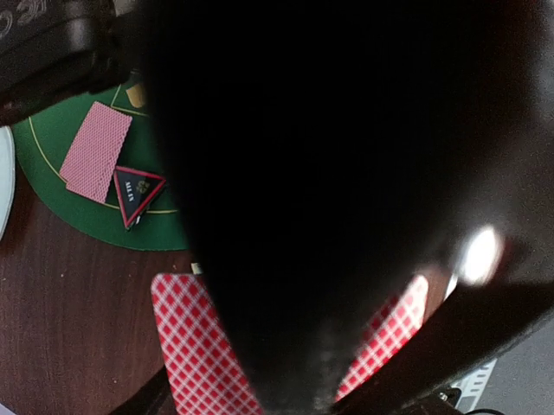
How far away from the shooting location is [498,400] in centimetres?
28.5

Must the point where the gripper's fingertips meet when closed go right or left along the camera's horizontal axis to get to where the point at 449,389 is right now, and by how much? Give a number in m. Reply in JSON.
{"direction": "right", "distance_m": 0.202}

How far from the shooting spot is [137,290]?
0.844ft

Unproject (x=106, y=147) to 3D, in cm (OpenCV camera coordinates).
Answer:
(-17.5, -6.7, 24.4)

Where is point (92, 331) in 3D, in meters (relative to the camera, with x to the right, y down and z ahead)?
(-0.209, 0.126, 0.253)

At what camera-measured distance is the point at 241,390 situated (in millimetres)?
64

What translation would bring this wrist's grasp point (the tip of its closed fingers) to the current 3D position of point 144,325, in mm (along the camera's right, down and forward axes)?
(-143, 58, 165)

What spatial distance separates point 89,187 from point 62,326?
0.166 m

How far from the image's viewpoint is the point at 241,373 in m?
0.063

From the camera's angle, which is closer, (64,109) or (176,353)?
(176,353)

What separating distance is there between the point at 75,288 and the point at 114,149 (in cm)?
15.5

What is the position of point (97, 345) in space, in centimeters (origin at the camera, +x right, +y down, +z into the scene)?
(-20.6, 14.2, 25.3)

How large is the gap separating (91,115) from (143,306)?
0.676 ft

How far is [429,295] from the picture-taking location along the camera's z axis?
278 millimetres

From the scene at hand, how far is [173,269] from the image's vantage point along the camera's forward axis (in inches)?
10.23

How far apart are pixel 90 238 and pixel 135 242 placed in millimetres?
56

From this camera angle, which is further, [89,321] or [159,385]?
[89,321]

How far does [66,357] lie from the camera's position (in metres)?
0.250

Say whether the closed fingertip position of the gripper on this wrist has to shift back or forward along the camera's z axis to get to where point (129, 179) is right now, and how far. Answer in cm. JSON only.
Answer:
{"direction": "forward", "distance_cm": 15.1}

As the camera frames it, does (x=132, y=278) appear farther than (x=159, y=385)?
Yes

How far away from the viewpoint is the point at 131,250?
257mm

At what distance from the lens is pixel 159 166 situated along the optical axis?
25.7 cm

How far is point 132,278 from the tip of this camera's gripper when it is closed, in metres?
0.223

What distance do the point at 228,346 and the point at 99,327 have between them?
28.1cm
